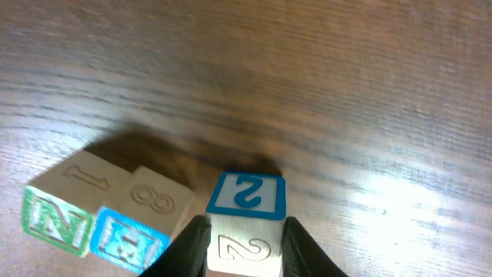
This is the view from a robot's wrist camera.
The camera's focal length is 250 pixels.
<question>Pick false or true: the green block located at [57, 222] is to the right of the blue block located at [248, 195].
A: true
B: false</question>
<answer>B</answer>
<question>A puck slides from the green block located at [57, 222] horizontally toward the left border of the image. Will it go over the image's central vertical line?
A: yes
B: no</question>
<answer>B</answer>
